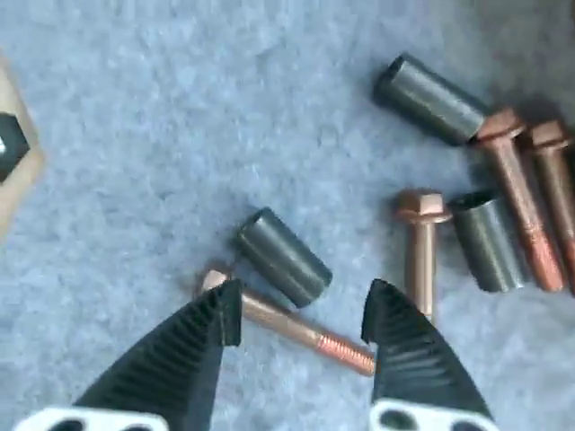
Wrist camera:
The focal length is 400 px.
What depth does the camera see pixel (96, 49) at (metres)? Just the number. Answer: 0.144
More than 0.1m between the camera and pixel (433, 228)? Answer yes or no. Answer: yes
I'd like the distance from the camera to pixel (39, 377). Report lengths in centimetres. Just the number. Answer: 15.8
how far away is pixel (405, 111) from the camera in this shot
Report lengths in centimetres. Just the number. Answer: 14.7
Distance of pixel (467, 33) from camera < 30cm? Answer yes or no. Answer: yes
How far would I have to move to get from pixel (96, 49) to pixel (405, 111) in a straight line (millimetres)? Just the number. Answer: 112
